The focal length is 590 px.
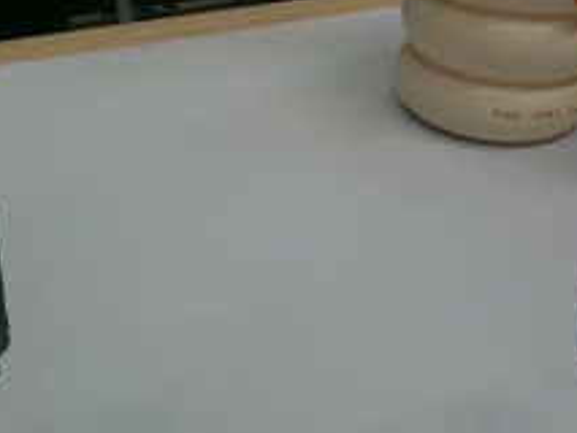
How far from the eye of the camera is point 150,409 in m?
0.17

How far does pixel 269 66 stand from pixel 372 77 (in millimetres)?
64

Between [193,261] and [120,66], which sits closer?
[193,261]

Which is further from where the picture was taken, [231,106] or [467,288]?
[231,106]

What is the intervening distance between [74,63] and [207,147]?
0.445ft

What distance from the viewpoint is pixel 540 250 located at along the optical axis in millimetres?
243

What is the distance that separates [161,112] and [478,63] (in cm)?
16.3

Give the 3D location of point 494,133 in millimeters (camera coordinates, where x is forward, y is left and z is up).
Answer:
(294, -99, 40)

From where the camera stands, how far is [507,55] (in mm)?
270

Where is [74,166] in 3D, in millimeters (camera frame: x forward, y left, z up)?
(275, 103, 24)

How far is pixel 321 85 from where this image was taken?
1.153 ft

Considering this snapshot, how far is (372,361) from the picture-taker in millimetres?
195

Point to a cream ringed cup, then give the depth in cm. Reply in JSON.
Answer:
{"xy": [513, 23], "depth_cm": 26.5}

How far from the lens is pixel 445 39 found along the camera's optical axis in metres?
0.28

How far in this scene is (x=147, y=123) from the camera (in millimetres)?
308

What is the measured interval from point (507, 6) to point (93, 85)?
22.7cm

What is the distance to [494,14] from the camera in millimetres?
267

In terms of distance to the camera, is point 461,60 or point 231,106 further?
point 231,106
